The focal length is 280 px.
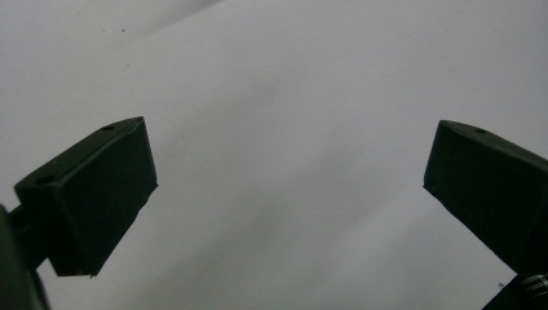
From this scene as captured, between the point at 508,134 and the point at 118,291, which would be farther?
the point at 508,134

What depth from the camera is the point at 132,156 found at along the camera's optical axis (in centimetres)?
8.0

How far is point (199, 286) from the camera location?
14.1 centimetres

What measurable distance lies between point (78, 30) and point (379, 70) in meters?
0.227

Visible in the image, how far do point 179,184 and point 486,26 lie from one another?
0.821ft

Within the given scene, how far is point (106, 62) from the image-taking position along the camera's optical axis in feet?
0.654

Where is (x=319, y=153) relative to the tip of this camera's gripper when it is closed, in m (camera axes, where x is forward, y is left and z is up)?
(0.062, -0.023, -0.003)

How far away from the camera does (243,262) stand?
0.476ft

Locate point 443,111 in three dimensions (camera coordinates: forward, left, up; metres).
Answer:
(0.180, -0.110, 0.028)

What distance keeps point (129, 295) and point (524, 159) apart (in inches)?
6.48

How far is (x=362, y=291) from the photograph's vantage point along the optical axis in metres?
0.139

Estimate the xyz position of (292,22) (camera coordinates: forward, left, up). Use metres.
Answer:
(0.215, -0.014, 0.102)

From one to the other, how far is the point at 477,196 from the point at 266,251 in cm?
10.2

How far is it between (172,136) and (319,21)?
14.0cm

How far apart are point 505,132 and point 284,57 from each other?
150 millimetres

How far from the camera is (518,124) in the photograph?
0.176 m

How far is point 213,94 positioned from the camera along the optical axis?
0.188 m

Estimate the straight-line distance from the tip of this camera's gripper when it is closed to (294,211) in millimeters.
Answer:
60

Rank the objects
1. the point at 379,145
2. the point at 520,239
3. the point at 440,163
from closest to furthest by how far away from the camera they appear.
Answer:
the point at 520,239 < the point at 440,163 < the point at 379,145

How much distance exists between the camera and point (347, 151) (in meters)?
0.170

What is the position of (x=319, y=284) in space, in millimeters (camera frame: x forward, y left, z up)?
(141, -23, -65)

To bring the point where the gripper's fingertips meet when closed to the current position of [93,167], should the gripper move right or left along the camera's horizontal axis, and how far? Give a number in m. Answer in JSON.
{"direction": "left", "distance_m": 0.047}

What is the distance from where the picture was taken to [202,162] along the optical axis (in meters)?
0.168

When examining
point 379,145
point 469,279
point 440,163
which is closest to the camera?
point 440,163

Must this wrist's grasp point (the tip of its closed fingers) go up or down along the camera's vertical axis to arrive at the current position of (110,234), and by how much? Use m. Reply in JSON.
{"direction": "down", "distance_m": 0.025}

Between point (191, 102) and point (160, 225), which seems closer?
point (160, 225)

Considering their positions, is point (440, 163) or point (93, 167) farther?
point (440, 163)
